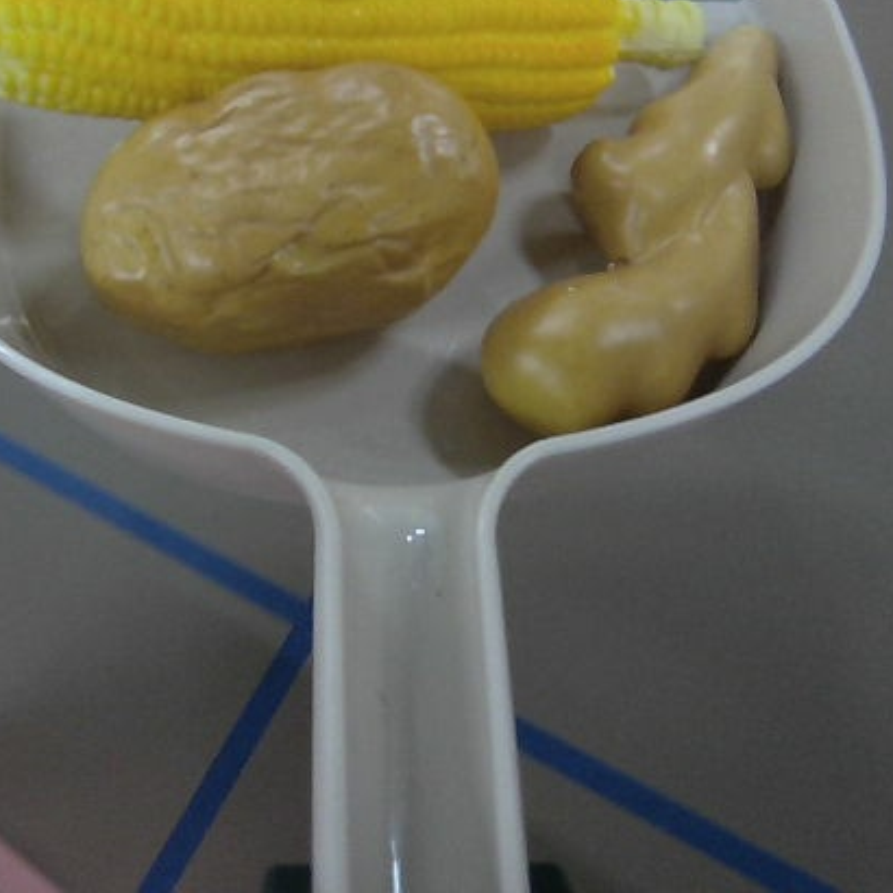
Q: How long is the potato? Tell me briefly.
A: In real life, the potato is about 83 mm long.
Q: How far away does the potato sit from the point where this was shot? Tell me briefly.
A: The estimated depth of the potato from the camera is 191 mm.
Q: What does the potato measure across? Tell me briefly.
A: Edge to edge, the potato spans 54 mm.
